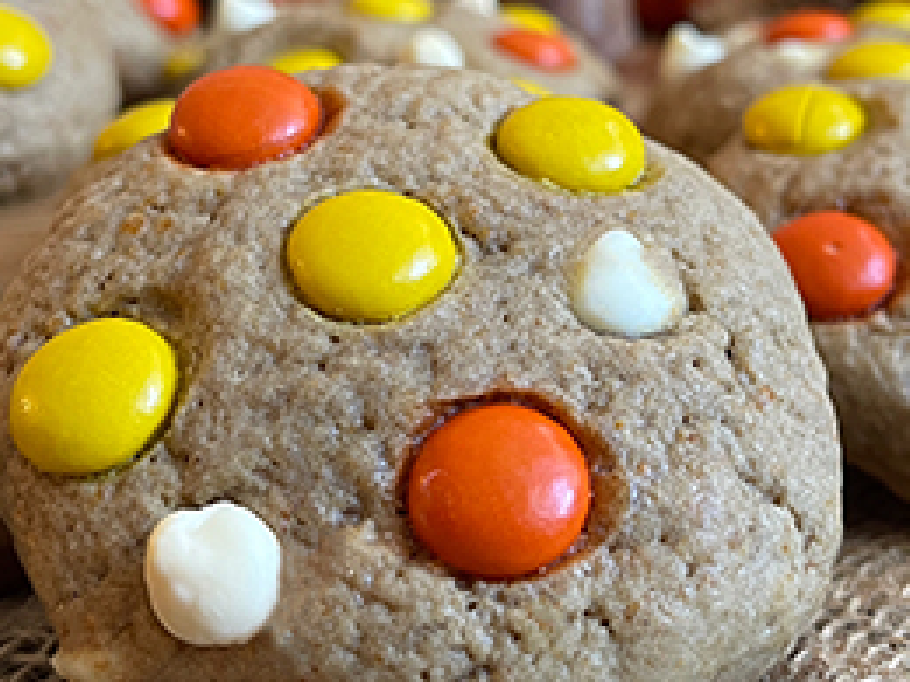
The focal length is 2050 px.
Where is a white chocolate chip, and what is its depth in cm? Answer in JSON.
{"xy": [215, 575], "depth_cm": 14.0}
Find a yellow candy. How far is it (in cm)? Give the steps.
Pixel: (92, 396)
Opposite edges: (19, 449), (166, 341)
Size in pixels = sqrt((166 - 19)^2 + (449 - 341)^2) = 182 px
True size: about 1.3 cm
Depth = focal length * true size / size in pixels = 2050 * 1.3 / 182 = 14.6 cm
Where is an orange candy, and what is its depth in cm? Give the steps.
Pixel: (498, 491)
Opposite edges: (411, 512), (589, 470)
Size in pixels = sqrt((589 - 411)^2 + (512 - 470)^2) = 183 px
True size: about 1.3 cm
Depth = focal length * true size / size in pixels = 2050 * 1.3 / 183 = 14.6 cm
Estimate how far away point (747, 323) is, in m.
0.16
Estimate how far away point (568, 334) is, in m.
0.15
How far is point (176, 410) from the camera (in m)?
0.15
